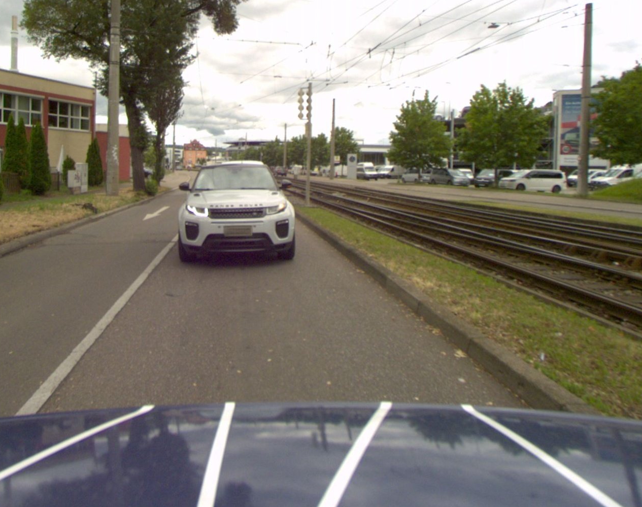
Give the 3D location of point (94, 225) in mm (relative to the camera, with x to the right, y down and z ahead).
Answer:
(-6791, -768, 12874)

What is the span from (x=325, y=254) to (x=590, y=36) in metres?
27.3

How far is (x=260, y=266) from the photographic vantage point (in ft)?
27.0

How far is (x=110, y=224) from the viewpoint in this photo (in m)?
13.2

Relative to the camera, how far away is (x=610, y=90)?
27.6 metres

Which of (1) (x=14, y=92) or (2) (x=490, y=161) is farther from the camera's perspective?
(2) (x=490, y=161)

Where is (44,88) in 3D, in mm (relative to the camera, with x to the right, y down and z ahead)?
(-17512, -10215, 25346)

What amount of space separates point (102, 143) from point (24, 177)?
1464 cm

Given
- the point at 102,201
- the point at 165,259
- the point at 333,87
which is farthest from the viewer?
the point at 333,87

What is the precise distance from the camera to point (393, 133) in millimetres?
51516

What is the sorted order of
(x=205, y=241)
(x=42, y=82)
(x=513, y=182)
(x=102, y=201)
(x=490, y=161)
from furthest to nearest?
1. (x=513, y=182)
2. (x=490, y=161)
3. (x=42, y=82)
4. (x=102, y=201)
5. (x=205, y=241)

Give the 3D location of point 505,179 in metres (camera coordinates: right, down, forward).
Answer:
(14.96, -6.52, 42.16)

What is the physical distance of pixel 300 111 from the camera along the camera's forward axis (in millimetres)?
16573

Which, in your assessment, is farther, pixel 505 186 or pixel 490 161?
pixel 505 186

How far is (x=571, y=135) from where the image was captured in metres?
60.0

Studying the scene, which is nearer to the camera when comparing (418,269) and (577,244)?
(418,269)

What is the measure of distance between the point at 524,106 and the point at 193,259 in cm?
3742

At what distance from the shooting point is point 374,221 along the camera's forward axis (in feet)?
50.8

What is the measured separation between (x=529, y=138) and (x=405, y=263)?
3168 centimetres

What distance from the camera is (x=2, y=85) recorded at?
22617 millimetres

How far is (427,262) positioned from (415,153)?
43022 mm

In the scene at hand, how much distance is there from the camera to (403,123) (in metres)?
49.8

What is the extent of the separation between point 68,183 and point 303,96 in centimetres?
1449
